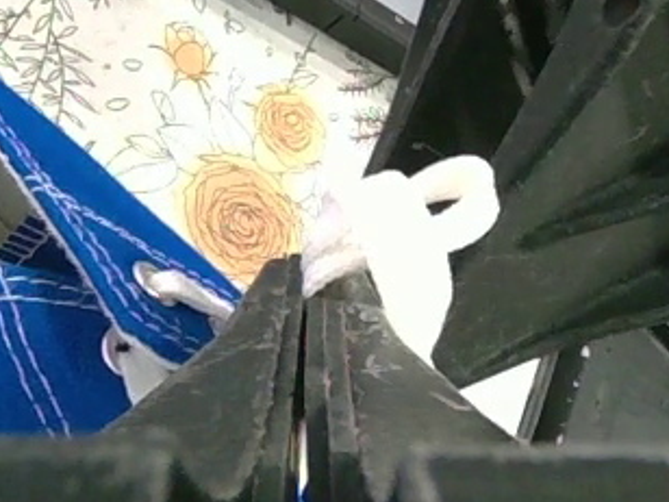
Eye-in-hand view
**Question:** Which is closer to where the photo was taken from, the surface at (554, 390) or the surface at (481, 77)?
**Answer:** surface at (481, 77)

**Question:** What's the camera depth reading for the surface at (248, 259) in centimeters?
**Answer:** 25.8

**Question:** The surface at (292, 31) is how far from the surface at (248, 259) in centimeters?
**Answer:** 9.0

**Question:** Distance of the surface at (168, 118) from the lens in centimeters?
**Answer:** 26.0

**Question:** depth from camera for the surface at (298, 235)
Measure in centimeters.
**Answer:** 27.3

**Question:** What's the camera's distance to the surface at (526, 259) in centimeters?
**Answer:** 16.4

